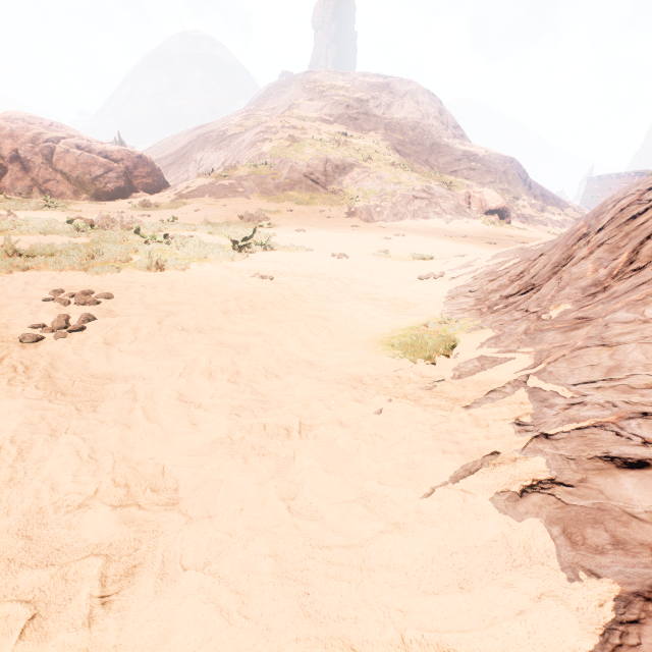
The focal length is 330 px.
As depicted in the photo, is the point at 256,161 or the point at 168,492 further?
the point at 256,161

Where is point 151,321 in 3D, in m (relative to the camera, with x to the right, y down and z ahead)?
(-2.10, -0.06, 3.91)

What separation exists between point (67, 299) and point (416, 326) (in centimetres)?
449

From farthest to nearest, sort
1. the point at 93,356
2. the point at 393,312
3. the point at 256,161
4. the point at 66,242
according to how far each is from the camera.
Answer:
the point at 256,161, the point at 66,242, the point at 393,312, the point at 93,356

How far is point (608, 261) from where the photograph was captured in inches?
120

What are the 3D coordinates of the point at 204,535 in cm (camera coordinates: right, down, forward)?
(-52, 90, 140)

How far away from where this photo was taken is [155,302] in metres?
4.54

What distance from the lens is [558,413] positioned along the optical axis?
1.65 meters

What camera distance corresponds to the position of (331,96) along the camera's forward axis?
52281mm

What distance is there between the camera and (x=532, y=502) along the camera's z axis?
1.25m

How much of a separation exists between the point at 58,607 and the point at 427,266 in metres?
8.11

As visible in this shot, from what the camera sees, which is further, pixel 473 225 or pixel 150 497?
pixel 473 225

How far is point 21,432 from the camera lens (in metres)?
2.08

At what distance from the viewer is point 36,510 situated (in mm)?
1607

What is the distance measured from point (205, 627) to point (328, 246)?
35.5 ft

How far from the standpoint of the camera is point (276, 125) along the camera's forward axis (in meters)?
36.9

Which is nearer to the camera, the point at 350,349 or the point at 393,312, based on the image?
the point at 350,349

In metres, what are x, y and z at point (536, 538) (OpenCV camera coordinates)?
(0.72, 0.73, 1.12)

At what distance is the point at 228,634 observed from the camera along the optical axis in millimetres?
1033

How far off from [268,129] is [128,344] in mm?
39743

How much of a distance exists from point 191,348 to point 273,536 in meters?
2.40

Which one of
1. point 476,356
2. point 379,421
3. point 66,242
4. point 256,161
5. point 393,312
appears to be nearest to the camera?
point 379,421

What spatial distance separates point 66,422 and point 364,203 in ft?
75.2
